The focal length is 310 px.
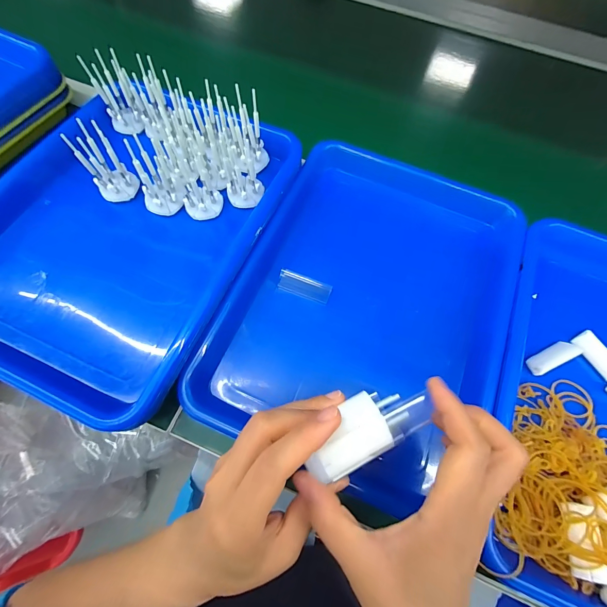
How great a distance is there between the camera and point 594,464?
251 mm

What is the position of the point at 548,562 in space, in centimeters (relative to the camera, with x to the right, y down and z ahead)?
(17.8, 18.9, 22.7)

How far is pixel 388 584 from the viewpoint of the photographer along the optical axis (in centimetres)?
15.9

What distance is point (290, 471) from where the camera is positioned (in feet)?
0.51

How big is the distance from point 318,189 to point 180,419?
0.912 ft

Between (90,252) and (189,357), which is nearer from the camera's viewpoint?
(189,357)

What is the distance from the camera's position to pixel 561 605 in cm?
22.2

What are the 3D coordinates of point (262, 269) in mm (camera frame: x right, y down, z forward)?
(-41, -34, 311)

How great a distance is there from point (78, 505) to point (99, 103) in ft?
2.35

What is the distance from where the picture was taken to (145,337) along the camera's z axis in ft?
0.90

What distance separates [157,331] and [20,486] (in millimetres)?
562

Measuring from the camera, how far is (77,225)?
1.033ft

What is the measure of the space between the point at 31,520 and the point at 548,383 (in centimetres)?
82.7

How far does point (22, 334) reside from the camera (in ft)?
0.87

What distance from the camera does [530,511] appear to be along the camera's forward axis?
0.770 ft

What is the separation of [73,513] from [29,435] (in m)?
0.18

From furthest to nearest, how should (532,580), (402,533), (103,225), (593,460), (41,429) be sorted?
(41,429) > (103,225) > (593,460) > (532,580) > (402,533)

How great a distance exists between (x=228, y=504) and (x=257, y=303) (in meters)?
0.18

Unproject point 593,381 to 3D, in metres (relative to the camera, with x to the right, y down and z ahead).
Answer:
(0.268, 0.072, 0.288)

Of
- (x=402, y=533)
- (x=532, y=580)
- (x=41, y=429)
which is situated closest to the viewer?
(x=402, y=533)

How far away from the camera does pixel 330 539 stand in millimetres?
169

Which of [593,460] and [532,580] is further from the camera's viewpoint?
[593,460]

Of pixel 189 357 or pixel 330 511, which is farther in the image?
pixel 189 357
